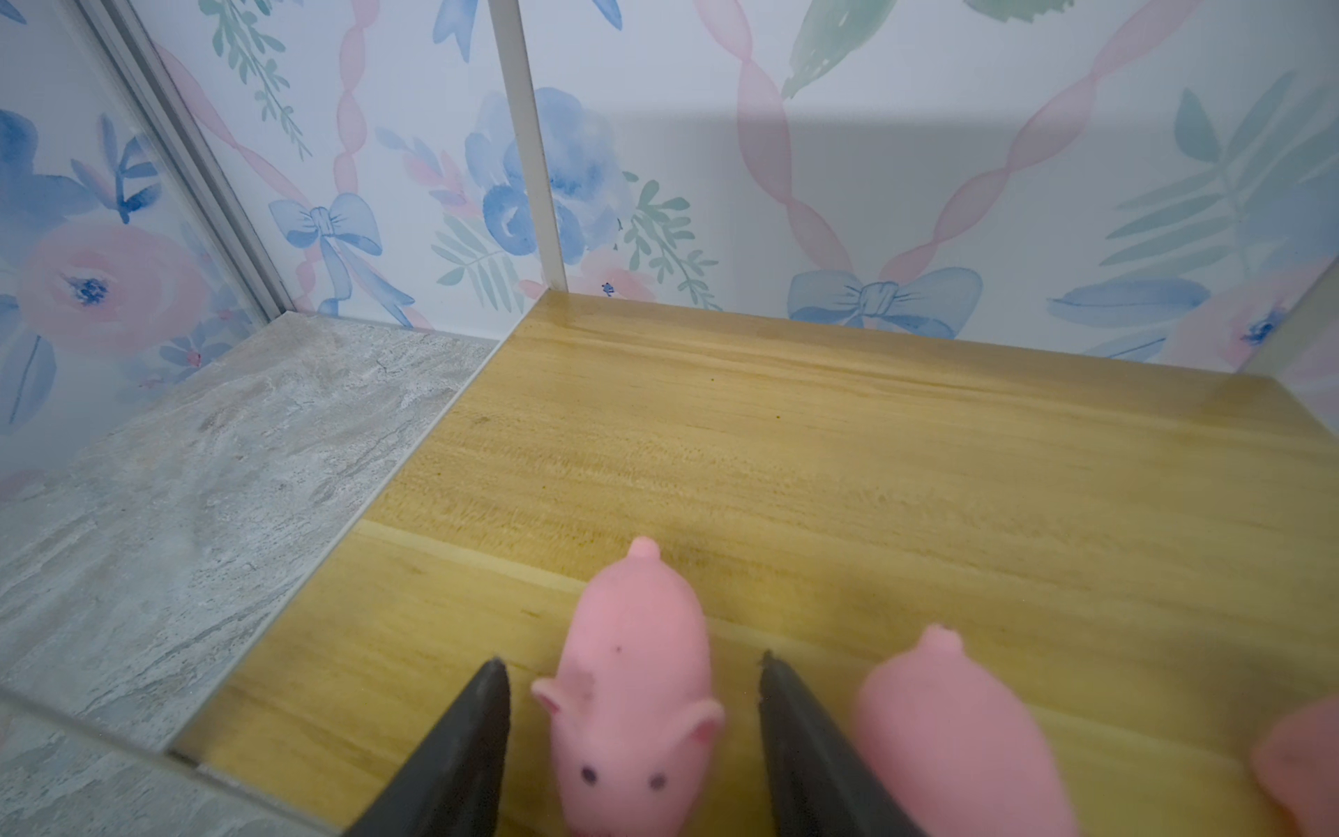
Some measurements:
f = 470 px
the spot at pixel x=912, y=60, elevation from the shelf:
66 mm
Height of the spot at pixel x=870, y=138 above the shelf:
24 mm
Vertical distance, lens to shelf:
113 mm
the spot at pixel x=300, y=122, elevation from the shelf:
27 mm
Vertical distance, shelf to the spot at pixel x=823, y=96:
47 mm
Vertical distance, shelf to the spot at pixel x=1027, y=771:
25 mm
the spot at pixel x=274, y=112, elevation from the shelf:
35 mm
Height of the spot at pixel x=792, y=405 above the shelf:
0 mm
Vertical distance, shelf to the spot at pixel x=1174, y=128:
31 mm
